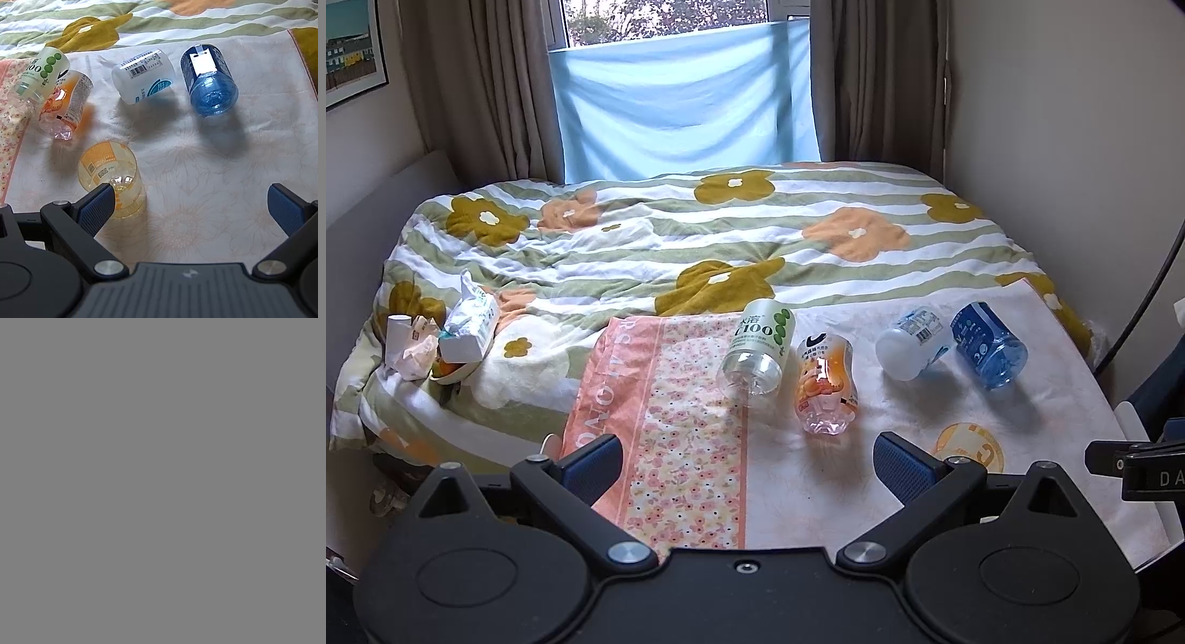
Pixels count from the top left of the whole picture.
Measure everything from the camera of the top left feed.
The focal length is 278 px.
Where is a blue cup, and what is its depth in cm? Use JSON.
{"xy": [210, 83], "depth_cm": 35.2}
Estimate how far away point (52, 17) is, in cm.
91.9
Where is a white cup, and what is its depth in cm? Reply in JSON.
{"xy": [145, 75], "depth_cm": 36.7}
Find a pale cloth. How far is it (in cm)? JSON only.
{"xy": [223, 161], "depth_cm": 34.6}
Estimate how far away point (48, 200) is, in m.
0.313
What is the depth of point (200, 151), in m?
0.355
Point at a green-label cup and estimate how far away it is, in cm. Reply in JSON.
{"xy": [43, 75], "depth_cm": 37.4}
